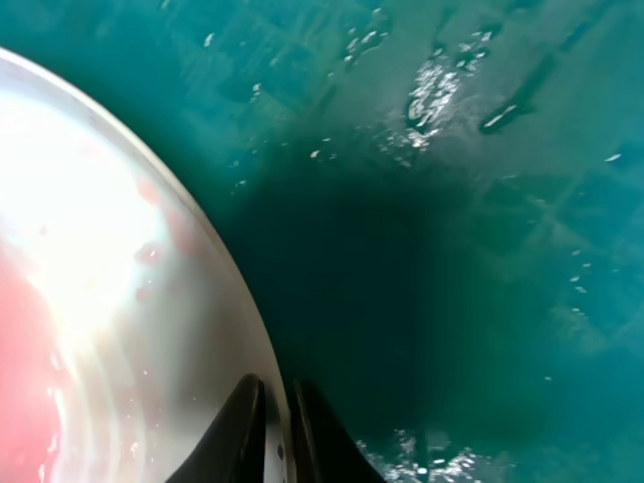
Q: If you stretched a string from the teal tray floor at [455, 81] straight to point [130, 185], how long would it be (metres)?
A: 0.07 metres
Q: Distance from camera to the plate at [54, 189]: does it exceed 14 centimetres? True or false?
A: False
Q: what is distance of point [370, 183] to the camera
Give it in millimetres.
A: 93 millimetres
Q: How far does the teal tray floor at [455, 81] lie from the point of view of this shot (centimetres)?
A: 9 centimetres
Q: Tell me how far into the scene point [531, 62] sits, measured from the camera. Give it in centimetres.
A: 9 centimetres
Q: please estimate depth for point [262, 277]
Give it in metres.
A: 0.10 metres
